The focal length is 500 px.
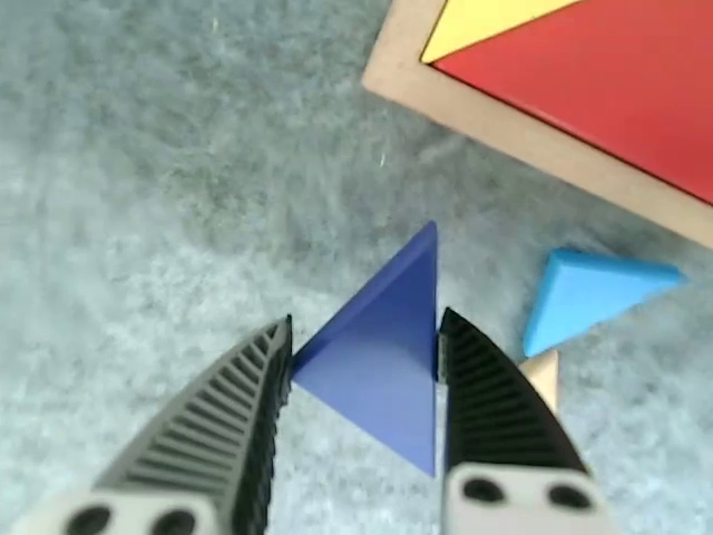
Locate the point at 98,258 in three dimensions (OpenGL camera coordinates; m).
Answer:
(-0.073, 0.003, -0.144)

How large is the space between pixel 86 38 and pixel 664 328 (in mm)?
180

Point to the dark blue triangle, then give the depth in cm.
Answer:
[379,356], 11.8 cm

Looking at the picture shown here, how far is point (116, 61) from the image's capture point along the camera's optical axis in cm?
12.0

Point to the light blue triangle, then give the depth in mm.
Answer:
[589, 295], 143 mm

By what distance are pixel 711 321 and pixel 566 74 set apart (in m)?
0.10

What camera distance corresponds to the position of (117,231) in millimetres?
140

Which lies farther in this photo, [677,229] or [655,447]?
[655,447]

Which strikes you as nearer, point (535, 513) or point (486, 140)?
point (535, 513)

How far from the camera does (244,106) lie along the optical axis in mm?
125

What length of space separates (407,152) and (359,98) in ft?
0.06

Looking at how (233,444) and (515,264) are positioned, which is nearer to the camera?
(233,444)

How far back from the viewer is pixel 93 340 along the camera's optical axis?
0.514ft

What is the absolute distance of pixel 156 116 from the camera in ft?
0.41

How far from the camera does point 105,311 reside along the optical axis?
0.15 meters

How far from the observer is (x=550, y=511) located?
7.0 cm

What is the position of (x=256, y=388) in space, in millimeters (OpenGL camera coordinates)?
(-19, -24, -99)

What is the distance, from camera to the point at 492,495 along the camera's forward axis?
75 millimetres

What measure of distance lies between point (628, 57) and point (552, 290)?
6.1cm
